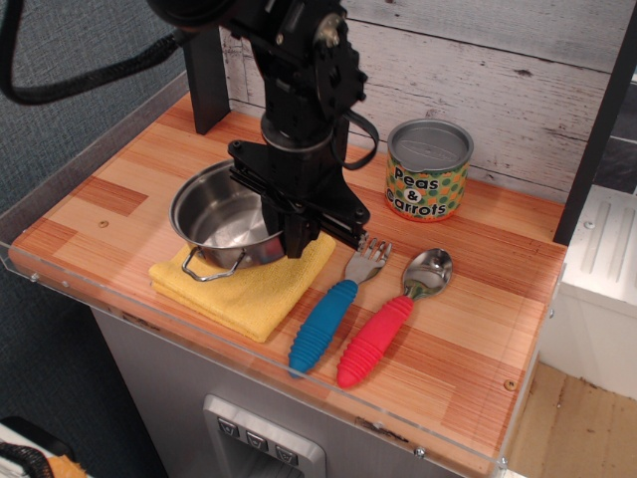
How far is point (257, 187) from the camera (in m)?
0.394
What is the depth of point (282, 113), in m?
0.317
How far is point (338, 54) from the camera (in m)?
0.282
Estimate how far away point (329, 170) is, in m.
0.371
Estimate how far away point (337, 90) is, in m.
0.302
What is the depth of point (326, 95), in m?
0.294
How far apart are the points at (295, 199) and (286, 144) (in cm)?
6.5
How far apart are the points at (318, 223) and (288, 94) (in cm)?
10.0
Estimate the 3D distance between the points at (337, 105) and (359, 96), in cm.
2.2
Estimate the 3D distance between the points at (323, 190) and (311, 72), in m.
0.080
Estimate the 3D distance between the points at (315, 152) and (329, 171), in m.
0.037
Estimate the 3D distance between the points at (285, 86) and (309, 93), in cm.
1.3
